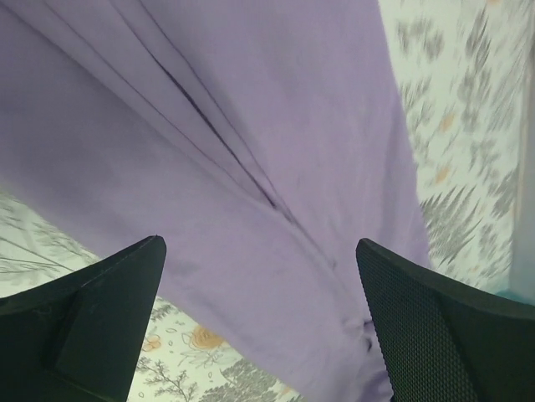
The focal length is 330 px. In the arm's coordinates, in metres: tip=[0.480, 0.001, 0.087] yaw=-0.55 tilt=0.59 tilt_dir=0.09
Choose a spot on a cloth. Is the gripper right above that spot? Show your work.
Cloth: pixel (262, 201)
Spot straight below the gripper: (204, 179)
Error right in the picture: about 0.041 m
Error up in the picture: about -0.027 m
Picture right, in the arm's axes = (cos(yaw), sin(yaw)) = (cos(-0.55), sin(-0.55)) = (0.853, -0.523)
Picture up, in the arm's axes = (-sin(yaw), cos(yaw)) = (0.523, 0.853)
Move = error right * picture right + error up * picture up = 0.041 * (0.853, -0.523) + (-0.027) * (0.523, 0.853) = (0.021, -0.044) m
Goal = tip + move = (0.480, 0.001) + (0.021, -0.044) = (0.501, -0.043) m
Length of the move = sqrt(0.021^2 + (-0.044)^2) = 0.049 m
Lined up (within 0.02 m)? 0.049 >= 0.02, so no
